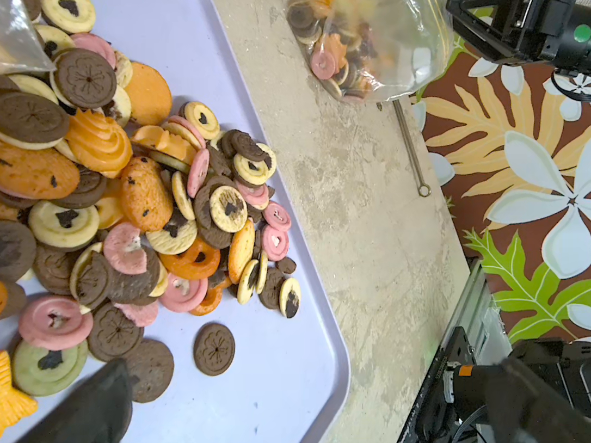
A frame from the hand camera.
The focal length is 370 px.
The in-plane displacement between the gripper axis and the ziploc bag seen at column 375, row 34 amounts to 7.3 cm right and 3.2 cm up.
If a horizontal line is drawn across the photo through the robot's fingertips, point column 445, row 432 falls below it.
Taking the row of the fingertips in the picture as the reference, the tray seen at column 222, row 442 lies below it.
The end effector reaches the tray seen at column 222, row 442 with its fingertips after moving 5.8 cm left, 16.6 cm down and 7.7 cm forward.
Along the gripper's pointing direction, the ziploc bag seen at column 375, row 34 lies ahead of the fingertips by 38.7 cm.
